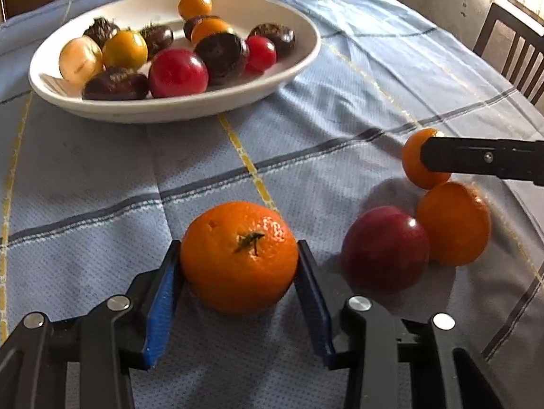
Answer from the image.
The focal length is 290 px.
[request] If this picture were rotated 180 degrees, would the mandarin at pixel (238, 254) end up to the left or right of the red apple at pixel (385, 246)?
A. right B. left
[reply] A.
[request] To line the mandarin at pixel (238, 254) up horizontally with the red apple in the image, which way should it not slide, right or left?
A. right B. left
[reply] B.
